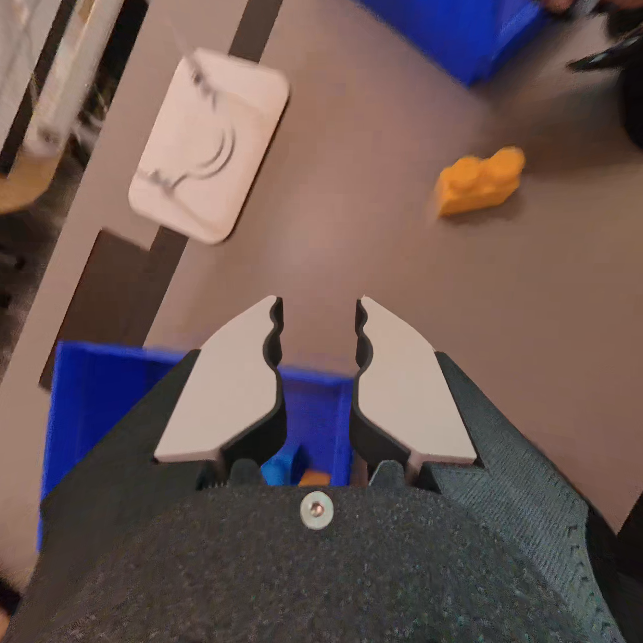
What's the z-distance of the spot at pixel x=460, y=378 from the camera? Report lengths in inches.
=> 3.3 in
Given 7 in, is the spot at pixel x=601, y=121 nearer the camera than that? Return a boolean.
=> false
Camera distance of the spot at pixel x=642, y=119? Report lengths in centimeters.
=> 25.5 cm
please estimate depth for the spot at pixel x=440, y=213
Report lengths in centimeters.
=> 29.4 cm
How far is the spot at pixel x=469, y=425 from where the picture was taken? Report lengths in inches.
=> 2.7 in
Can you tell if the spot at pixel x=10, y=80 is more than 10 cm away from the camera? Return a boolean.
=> true
